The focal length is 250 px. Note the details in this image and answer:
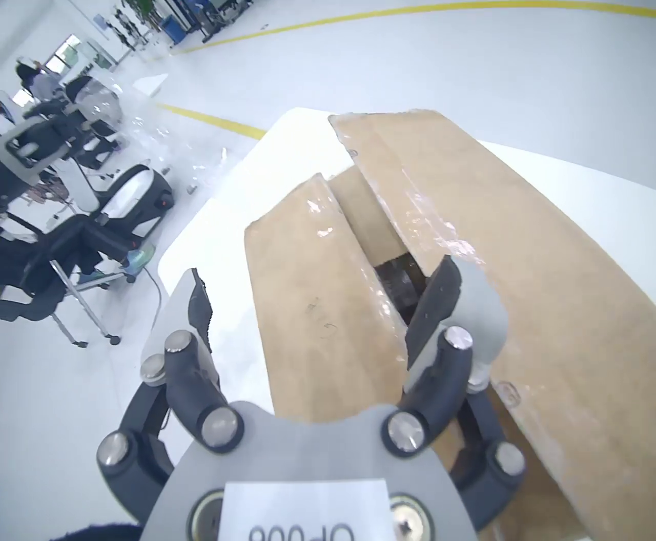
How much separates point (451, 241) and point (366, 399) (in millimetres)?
114

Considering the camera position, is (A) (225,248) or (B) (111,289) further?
(B) (111,289)

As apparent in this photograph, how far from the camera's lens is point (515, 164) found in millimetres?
337

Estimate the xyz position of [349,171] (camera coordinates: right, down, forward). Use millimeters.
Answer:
(27, -84, 230)

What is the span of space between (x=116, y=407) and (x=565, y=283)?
76.63 inches

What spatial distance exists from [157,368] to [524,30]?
2104mm

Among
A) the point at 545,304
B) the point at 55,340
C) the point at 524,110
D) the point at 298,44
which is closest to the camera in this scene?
the point at 545,304

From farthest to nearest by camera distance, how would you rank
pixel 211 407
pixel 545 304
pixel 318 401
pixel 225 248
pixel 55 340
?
pixel 55 340 → pixel 225 248 → pixel 318 401 → pixel 545 304 → pixel 211 407

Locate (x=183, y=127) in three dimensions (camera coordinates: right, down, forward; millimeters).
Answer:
(-1524, -1499, 2684)

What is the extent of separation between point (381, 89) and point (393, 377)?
5.905ft

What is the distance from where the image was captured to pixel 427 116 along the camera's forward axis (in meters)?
0.227

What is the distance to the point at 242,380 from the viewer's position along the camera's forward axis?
1.308 ft

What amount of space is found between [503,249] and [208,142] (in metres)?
2.611

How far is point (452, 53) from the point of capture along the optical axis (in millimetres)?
1354

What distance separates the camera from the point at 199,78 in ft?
10.449

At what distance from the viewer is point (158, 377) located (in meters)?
0.078

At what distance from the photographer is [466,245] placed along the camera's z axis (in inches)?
5.87

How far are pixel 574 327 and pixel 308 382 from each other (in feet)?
0.542

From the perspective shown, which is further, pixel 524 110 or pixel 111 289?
pixel 111 289

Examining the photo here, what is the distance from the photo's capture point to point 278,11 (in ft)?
9.996

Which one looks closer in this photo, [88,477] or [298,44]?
[88,477]

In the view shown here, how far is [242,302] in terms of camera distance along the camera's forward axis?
0.466 metres

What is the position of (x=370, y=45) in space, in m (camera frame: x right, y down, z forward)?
(0.386, -1.623, 1.756)
